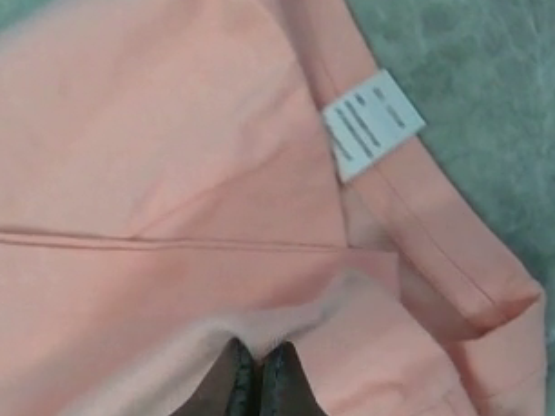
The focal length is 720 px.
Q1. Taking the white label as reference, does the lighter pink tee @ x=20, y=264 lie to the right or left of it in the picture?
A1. Left.

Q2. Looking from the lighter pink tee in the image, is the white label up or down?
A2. Up.

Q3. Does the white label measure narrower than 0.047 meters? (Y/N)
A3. Y.

